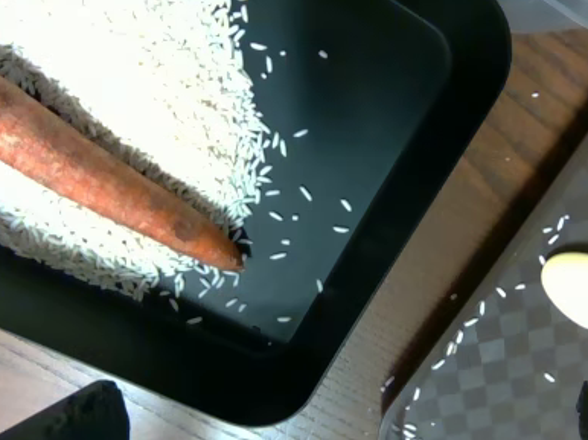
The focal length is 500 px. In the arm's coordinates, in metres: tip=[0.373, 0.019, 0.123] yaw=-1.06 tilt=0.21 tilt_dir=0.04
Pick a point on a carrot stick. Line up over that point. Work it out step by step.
Carrot stick: pixel (73, 156)
Where the gripper would land: (318, 230)
Error right in the picture ≈ -0.091 m
Error up in the picture ≈ 0.035 m
Picture right, in the arm's axes = (cos(yaw), sin(yaw)) = (cos(-1.06), sin(-1.06)) = (0.489, -0.872)
Picture up, in the arm's axes = (-sin(yaw), cos(yaw)) = (0.872, 0.489)
Move = error right × picture right + error up × picture up = -0.091 × (0.489, -0.872) + 0.035 × (0.872, 0.489) = (-0.014, 0.096) m
Goal = tip + move = (0.373, 0.019) + (-0.014, 0.096) = (0.359, 0.115) m
Length of the move = √((-0.014)² + 0.096²) = 0.097 m
Lined up before the move (within 0.02 m)? 0.097 ≥ 0.02, so no
